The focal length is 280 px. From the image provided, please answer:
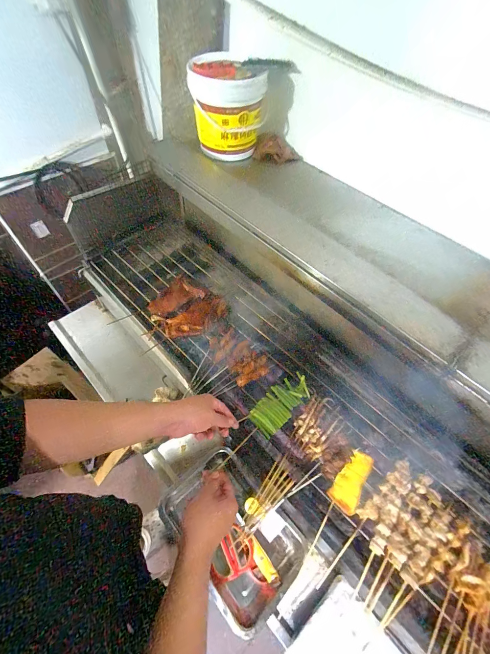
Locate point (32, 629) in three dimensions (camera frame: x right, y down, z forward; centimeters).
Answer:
(-33.2, 47.3, 43.7)

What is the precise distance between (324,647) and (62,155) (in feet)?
5.73

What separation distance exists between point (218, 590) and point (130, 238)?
39.26 inches

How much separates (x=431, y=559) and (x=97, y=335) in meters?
1.12

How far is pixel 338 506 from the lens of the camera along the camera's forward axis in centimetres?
52.5

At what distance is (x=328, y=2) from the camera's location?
0.63m

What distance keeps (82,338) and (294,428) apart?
85.3 centimetres

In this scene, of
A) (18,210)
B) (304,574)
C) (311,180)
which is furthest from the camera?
(18,210)

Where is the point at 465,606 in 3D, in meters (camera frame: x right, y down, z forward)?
(0.362, 0.460, 0.463)

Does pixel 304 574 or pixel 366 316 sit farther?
pixel 304 574

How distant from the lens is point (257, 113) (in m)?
0.77

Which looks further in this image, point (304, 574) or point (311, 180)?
point (311, 180)

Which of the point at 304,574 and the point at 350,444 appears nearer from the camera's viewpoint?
the point at 350,444

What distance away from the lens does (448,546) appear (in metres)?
0.51

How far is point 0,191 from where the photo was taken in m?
1.07

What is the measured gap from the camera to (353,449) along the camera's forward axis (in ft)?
1.89

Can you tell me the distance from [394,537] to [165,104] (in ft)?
5.04

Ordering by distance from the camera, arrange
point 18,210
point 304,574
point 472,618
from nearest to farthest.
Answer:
point 472,618, point 304,574, point 18,210

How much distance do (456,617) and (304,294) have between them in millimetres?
666

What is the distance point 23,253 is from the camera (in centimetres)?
124.4

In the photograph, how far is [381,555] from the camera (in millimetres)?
494

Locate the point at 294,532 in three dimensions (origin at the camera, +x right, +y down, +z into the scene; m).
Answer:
(0.116, 0.483, 0.659)

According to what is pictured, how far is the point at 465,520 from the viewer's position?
0.53 meters
